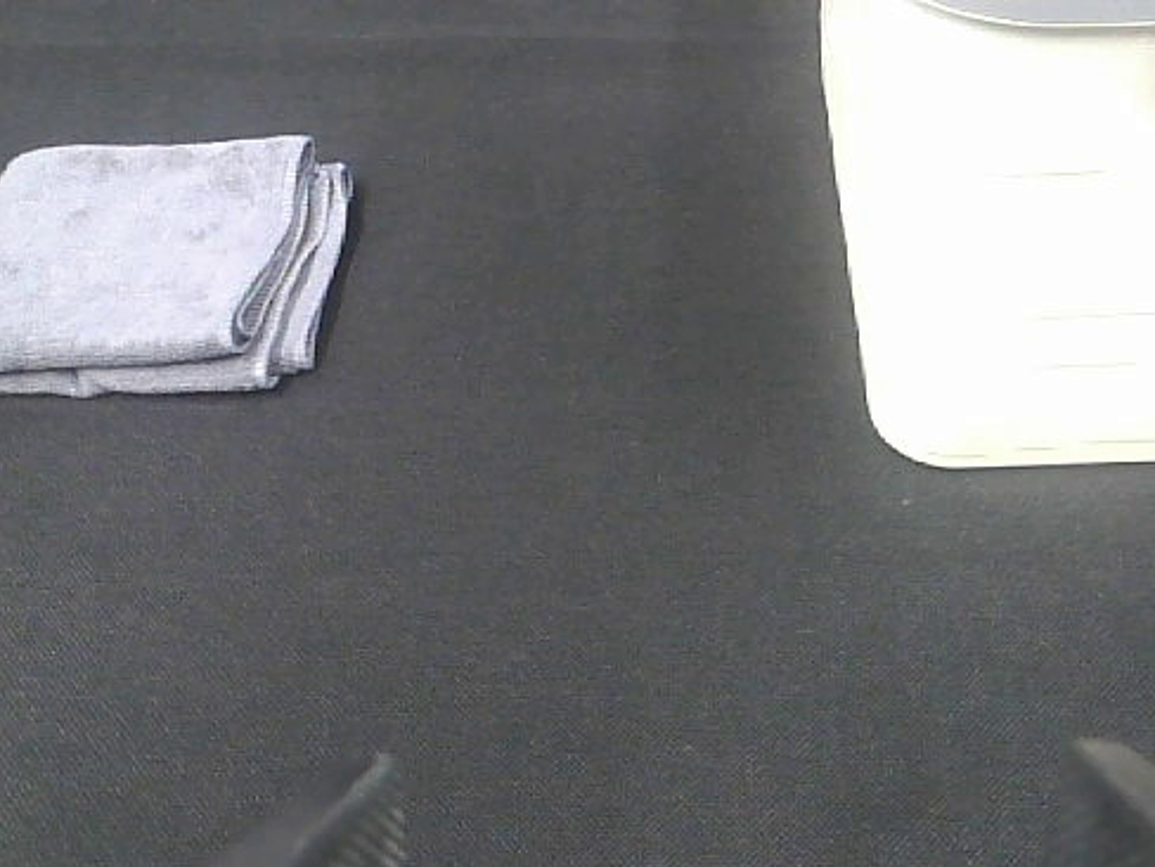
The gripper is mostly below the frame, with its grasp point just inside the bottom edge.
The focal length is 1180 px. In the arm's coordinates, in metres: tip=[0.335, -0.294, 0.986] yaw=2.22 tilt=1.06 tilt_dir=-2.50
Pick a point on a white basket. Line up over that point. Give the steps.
White basket: at (1149, 235)
Going straight down, the gripper lands: below the picture
Error right in the picture ≈ 0.139 m
Error up in the picture ≈ 0.251 m
Picture right, in the arm's axes = (cos(yaw), sin(yaw)) = (cos(2.22), sin(2.22)) = (-0.605, 0.797)
Picture up, in the arm's axes = (-sin(yaw), cos(yaw)) = (-0.797, -0.605)
Move = error right * picture right + error up * picture up = 0.139 * (-0.605, 0.797) + 0.251 * (-0.797, -0.605) = (-0.284, -0.041) m
Target = tip + move = (0.335, -0.294) + (-0.284, -0.041) = (0.051, -0.335) m
Distance to move = sqrt((-0.284)^2 + (-0.041)^2) = 0.287 m
Lined up to begin with (within 0.02 m)? 0.287 >= 0.02, so no
